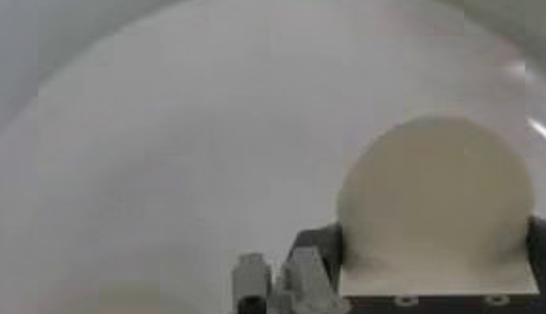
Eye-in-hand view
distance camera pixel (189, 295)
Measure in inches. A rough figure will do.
Pixel (189, 295) sits about 12 in away.
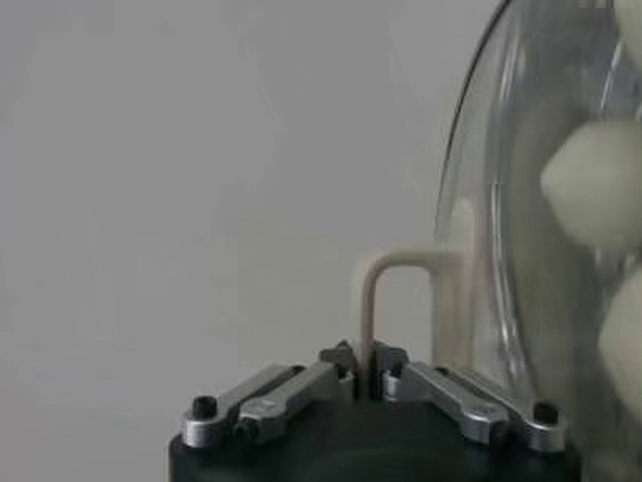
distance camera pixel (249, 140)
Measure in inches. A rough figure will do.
Pixel (249, 140) sits about 20 in away.
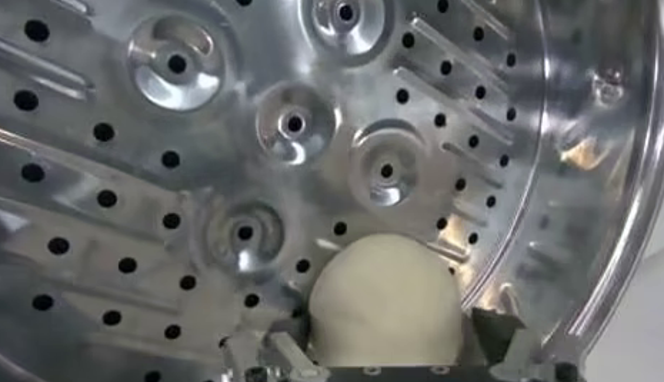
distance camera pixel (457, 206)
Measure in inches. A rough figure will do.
Pixel (457, 206) sits about 10 in away.
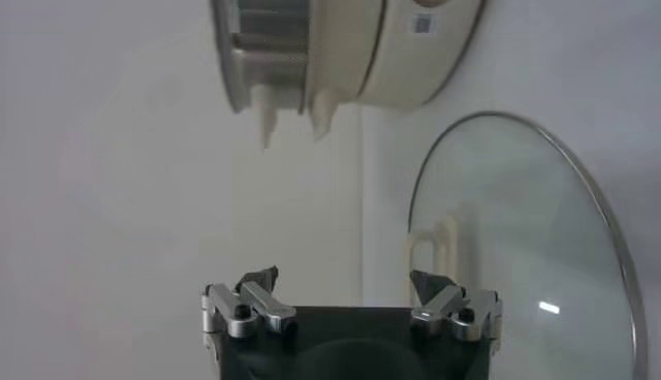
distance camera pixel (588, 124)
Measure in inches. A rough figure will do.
Pixel (588, 124) sits about 8 in away.
